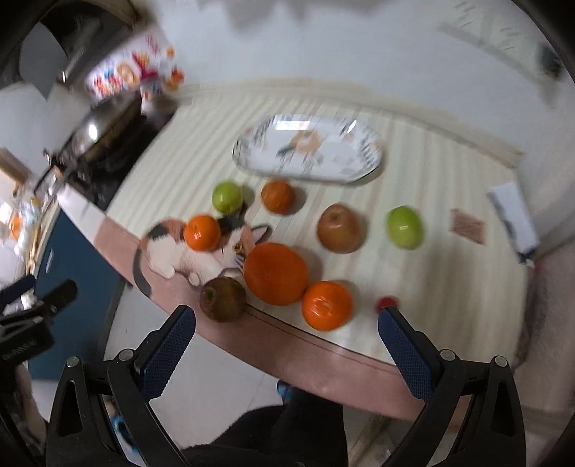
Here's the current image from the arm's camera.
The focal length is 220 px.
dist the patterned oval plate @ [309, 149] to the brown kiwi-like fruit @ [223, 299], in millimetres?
approximately 305 millimeters
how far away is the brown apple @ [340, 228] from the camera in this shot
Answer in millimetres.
approximately 277 millimeters
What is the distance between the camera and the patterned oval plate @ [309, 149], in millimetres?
approximately 394 millimeters
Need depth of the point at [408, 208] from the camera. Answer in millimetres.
approximately 275 millimeters
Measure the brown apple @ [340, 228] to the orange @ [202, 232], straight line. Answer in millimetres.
approximately 205 millimeters
